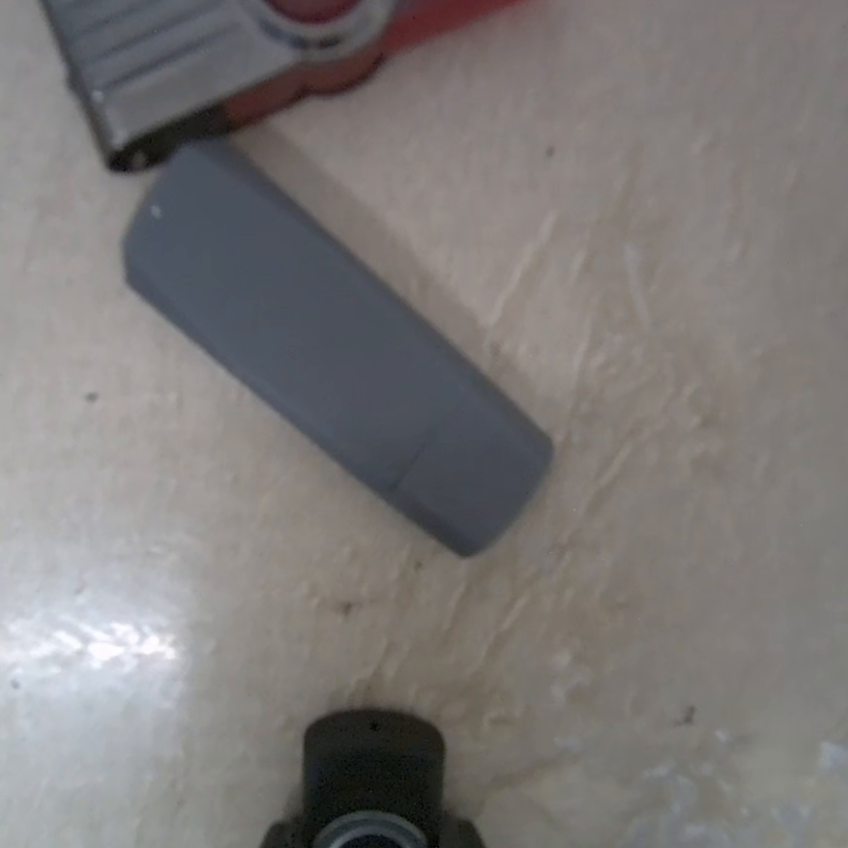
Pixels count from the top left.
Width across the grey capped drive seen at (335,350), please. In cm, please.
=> About 2 centimetres.
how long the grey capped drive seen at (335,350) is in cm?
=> About 6 centimetres.
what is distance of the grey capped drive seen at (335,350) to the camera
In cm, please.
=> About 8 centimetres.
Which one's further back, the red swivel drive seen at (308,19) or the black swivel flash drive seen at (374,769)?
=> The black swivel flash drive.
